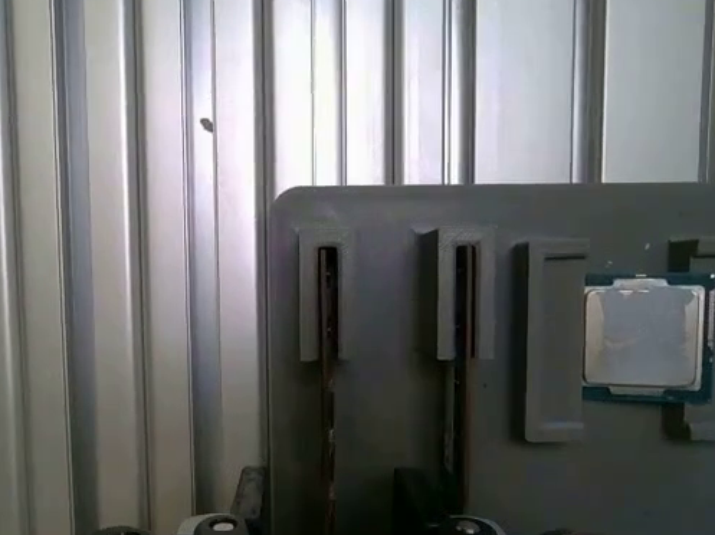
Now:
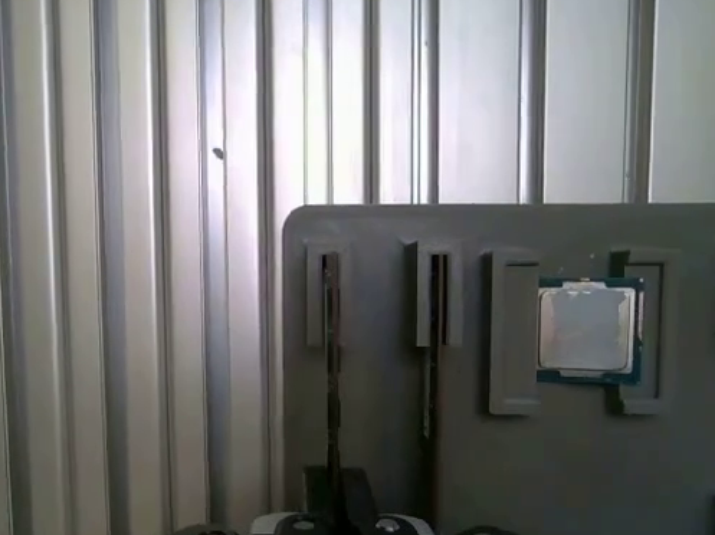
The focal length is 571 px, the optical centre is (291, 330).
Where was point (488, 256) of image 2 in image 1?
[523, 248]
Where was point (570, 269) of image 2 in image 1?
[621, 263]
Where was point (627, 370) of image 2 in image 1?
[695, 386]
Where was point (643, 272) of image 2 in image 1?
[714, 266]
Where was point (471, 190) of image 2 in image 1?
[513, 170]
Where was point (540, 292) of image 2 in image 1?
[585, 291]
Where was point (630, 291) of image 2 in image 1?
[699, 289]
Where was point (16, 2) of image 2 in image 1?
out of view
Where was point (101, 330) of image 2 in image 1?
[65, 333]
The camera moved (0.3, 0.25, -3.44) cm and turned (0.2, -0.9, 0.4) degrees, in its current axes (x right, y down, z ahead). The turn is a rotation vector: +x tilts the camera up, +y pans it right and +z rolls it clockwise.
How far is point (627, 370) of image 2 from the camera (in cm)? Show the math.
Match in image 1: (695, 386)
Lens distortion: small
Corrected for the turn = (695, 386) rotated by (-0.2, 0.9, -0.4) degrees = (709, 386)
Disparity in x = 709 - 627 = 82 px
Pixels from centre = 709 - 291 = 418 px
Depth = (focal length · move right - pixels from centre · move ahead) / disparity = (571 · 0.3 - 418 · (-3.44)) / 82 = (171.3 - (-1437.92)) / 82 = 1609.22 / 82 = 19.6 cm
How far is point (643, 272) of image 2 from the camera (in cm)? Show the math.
Match in image 1: (714, 266)
Lens distortion: small
Corrected for the turn = (714, 266) rotated by (-0.2, 0.9, -0.4) degrees = (727, 264)
Disparity in x = 727 - 643 = 84 px
Pixels from centre = 727 - 291 = 436 px
Depth = (focal length · move right - pixels from centre · move ahead) / disparity = (571 · 0.3 - 436 · (-3.44)) / 84 = (171.3 - (-1499.84)) / 84 = 1671.14 / 84 = 19.9 cm
